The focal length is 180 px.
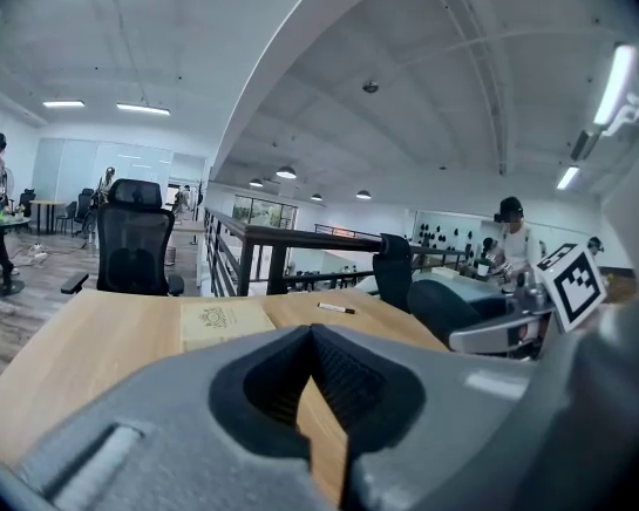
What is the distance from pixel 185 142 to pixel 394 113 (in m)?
4.947

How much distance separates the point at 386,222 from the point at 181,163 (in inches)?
259.36

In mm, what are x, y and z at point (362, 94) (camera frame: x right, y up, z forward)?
(868, 3052, 2546)

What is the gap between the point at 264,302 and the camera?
0.621m

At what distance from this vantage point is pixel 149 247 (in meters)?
0.842

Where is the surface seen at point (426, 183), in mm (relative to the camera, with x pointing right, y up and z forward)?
(3676, 2405, 5238)

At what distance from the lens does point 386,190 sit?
5869 mm

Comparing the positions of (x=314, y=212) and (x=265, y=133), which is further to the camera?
(x=314, y=212)

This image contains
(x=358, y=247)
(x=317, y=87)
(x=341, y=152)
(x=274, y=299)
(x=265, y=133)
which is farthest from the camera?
(x=341, y=152)

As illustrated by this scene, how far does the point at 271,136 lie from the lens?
428.3 cm

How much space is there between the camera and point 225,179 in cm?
518.7

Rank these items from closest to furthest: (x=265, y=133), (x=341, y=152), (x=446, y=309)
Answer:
(x=446, y=309)
(x=265, y=133)
(x=341, y=152)

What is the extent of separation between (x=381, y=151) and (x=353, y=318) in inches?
217.49

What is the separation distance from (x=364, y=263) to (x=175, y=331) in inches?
201.56

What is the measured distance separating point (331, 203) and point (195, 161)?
15.178ft

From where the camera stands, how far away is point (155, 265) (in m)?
0.877

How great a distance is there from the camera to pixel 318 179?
624.2 centimetres

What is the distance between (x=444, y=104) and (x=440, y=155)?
219.5cm

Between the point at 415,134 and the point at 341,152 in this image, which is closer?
the point at 415,134

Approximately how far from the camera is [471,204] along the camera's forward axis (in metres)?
4.563

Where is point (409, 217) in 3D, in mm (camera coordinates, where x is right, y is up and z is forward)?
(3214, 1314, 5802)

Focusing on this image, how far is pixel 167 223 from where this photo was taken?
36.08 inches
